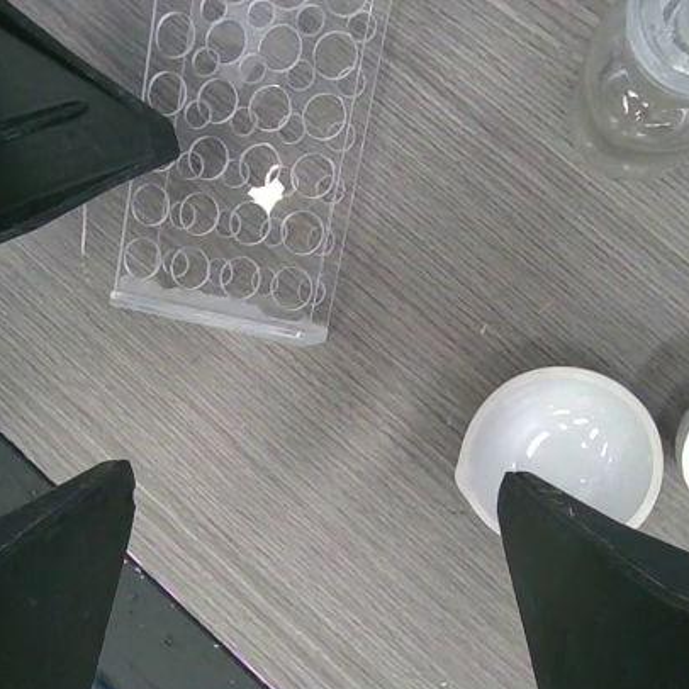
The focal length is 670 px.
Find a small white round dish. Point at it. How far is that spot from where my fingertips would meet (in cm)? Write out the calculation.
Where the fingertips would meet: pixel (312, 487), depth ≈ 14.9 cm
Small white round dish: pixel (569, 425), depth ≈ 22.6 cm
Ahead = object depth − fingertip depth = 22.6 − 14.9 = 7.7 cm
Right of the fingertips ≈ 8.6 cm
Down from the fingertips ≈ -1.2 cm
Total distance = √(ahead² + right² + down²) = √(7.7² + 8.6² + (-1.2)²) = 11.6 cm
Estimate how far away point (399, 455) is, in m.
0.259
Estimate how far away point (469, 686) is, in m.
0.267
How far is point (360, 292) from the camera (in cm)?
25.4
